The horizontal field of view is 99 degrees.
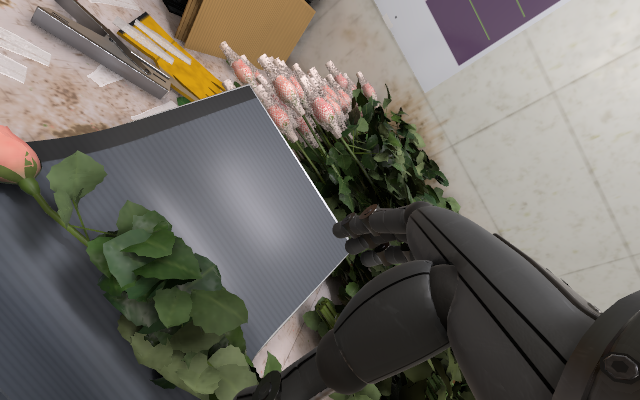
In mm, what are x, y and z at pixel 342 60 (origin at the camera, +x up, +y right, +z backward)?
(401, 65, -785)

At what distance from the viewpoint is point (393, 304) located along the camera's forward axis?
0.242 feet

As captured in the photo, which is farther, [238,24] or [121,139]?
[238,24]

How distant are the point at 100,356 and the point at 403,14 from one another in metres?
0.866

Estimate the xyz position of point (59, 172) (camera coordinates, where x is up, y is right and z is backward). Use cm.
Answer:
(1.9, -17.5, -18.4)

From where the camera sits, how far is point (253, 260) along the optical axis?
1.111 feet

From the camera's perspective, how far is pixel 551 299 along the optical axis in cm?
5.6

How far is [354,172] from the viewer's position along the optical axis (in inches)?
19.77

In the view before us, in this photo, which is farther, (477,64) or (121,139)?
(477,64)

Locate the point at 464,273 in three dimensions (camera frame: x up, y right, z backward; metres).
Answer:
(-0.019, 0.037, -0.070)

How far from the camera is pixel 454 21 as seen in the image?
680mm

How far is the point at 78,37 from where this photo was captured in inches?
12.16

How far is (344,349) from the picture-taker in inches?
3.13

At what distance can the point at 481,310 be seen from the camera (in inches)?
2.38

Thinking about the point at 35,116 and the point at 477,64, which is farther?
the point at 477,64

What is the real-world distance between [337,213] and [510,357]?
1.379 feet

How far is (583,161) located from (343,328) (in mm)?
918

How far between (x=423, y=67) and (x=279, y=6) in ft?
1.295

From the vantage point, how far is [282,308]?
1.132 ft

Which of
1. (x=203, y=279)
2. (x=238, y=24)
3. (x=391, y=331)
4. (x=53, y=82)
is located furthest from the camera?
(x=238, y=24)

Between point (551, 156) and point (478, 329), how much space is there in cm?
88.2

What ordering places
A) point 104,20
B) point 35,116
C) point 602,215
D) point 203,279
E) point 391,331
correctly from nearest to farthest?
point 391,331 < point 203,279 < point 35,116 < point 104,20 < point 602,215

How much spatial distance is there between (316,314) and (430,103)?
2.094 ft
